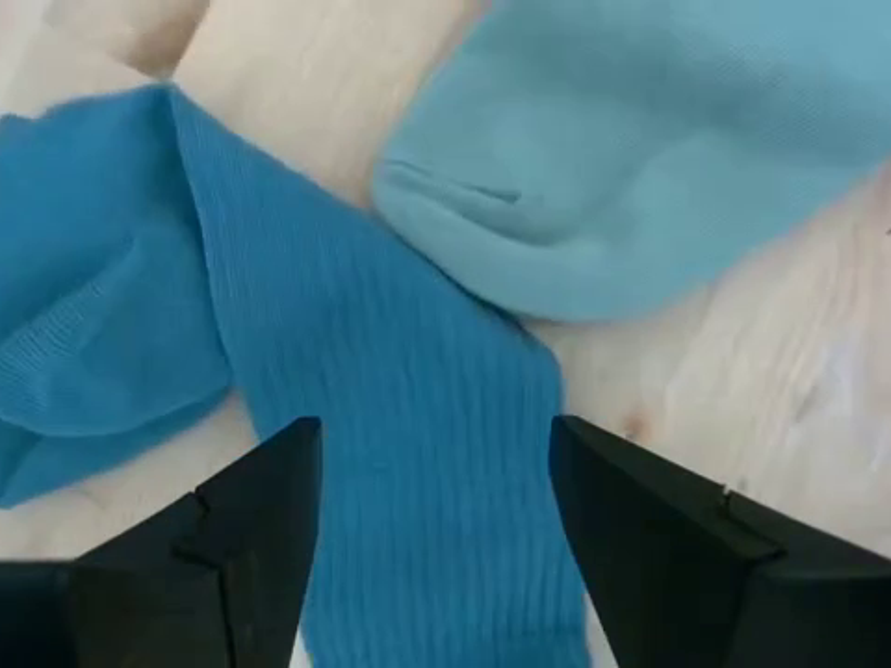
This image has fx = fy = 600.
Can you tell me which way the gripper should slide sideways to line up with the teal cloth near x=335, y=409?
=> left
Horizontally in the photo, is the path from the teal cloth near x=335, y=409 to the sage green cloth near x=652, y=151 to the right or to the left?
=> right
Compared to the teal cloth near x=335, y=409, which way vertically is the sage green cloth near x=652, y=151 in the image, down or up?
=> up
